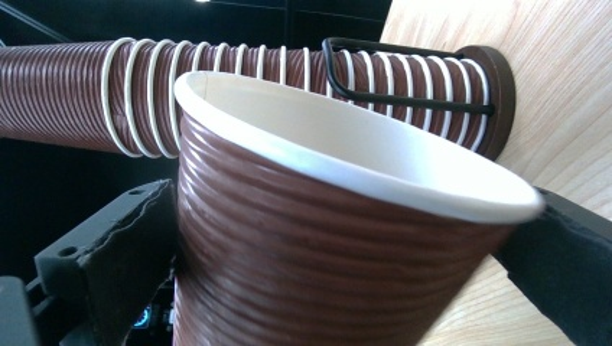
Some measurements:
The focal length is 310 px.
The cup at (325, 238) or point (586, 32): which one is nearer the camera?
The cup at (325, 238) is closest.

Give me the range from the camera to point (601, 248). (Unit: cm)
About 6.1 cm from the camera.

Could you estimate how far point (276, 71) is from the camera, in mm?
Roughly 210 mm from the viewpoint.

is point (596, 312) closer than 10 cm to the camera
yes

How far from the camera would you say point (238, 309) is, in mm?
Roughly 61 mm from the viewpoint.

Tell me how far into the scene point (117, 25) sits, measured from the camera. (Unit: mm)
About 1403 mm from the camera.

